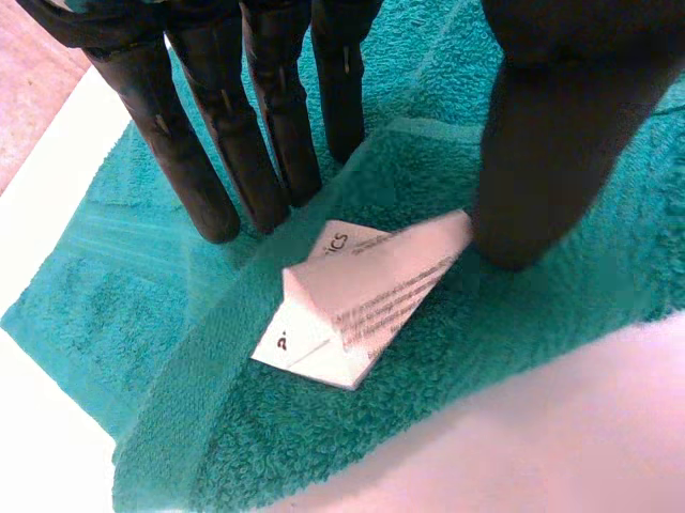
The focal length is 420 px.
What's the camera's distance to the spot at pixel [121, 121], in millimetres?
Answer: around 406 millimetres
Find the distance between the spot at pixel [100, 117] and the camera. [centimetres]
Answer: around 43.8 centimetres
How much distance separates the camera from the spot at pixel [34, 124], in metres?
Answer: around 0.501 metres
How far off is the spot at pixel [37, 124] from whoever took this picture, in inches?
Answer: around 19.8 inches
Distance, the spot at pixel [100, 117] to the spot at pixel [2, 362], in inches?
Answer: around 10.8 inches
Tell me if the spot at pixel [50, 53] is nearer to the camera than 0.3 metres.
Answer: no
